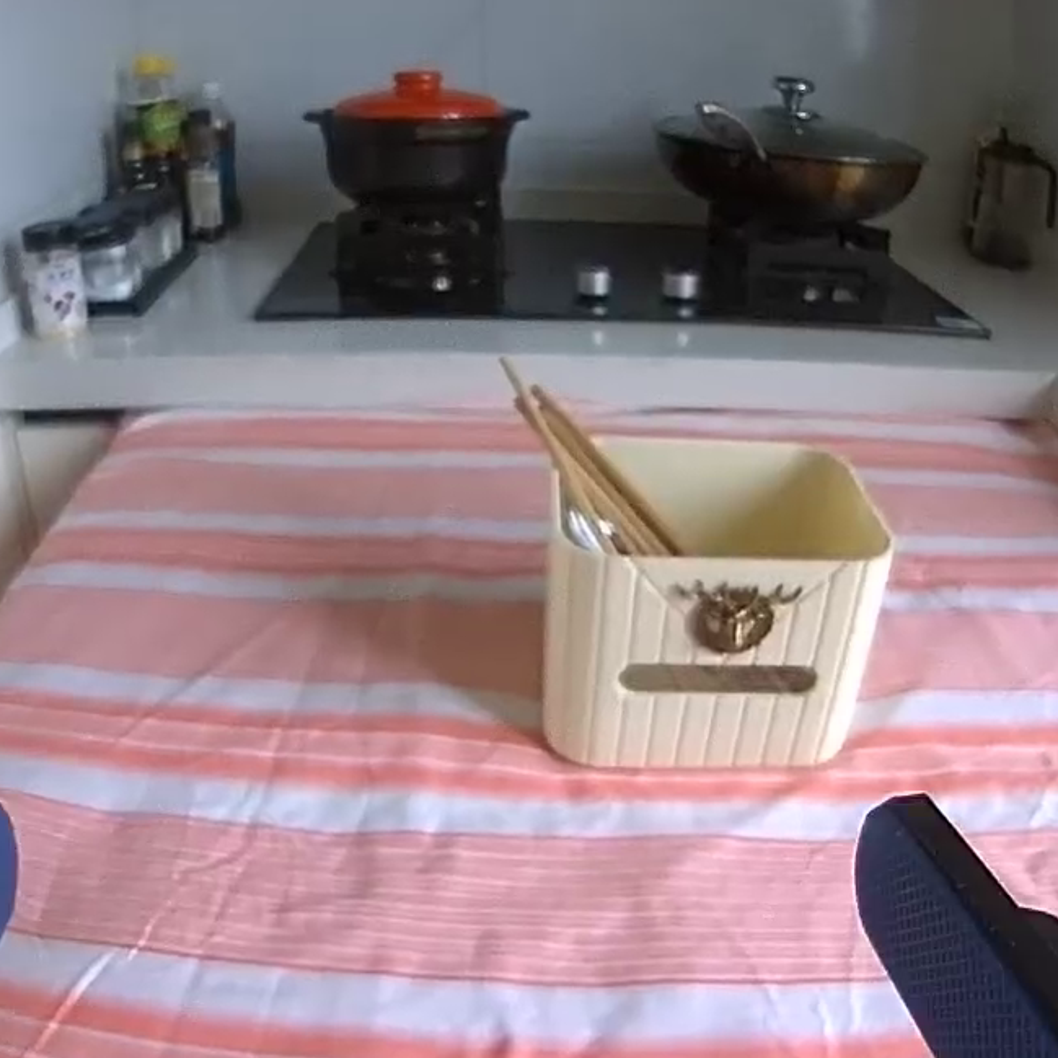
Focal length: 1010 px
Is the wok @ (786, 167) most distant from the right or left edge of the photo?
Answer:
left
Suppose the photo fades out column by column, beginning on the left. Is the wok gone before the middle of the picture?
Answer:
no
